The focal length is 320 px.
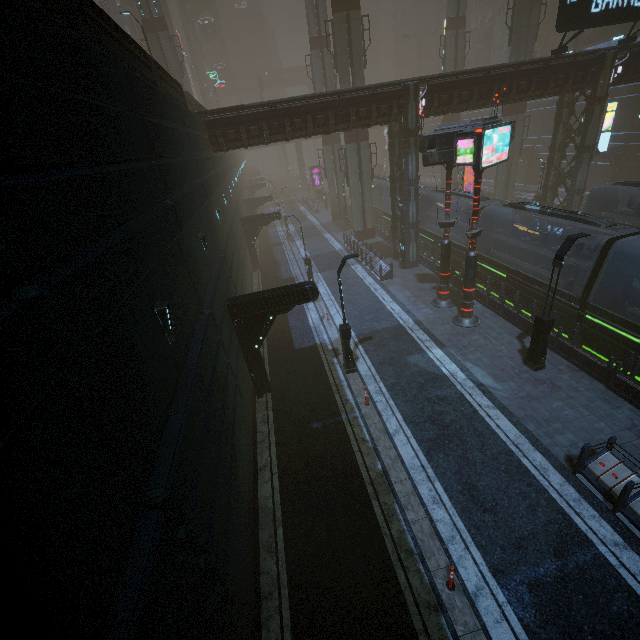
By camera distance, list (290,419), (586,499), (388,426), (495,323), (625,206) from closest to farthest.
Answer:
1. (586,499)
2. (388,426)
3. (290,419)
4. (495,323)
5. (625,206)

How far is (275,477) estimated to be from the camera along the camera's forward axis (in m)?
11.1

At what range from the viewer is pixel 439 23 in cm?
7394

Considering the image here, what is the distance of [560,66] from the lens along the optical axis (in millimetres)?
20062

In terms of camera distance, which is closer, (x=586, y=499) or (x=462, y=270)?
(x=586, y=499)

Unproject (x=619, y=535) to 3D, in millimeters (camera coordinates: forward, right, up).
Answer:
(8211, 7685, -5530)

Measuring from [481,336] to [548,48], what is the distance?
78351mm

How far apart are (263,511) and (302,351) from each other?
864 cm

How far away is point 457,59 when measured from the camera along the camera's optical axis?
3681 centimetres

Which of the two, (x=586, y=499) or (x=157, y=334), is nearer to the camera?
(x=157, y=334)

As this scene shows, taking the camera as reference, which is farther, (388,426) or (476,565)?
(388,426)

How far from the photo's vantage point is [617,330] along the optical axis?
1291 centimetres

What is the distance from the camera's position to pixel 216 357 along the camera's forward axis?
919 centimetres

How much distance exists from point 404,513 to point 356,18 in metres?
33.4

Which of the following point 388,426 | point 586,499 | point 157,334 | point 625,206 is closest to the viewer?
point 157,334

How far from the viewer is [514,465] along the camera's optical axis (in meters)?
10.2

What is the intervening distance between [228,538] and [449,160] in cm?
1730

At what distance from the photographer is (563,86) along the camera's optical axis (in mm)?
21109

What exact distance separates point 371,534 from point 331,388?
6.35 metres

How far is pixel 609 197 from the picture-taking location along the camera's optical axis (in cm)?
2014

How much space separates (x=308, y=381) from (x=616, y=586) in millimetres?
11299

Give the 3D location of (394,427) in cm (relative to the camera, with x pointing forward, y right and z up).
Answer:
(1221, 284, -410)

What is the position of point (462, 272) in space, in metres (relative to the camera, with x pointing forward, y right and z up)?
(21.78, 9.70, 3.23)
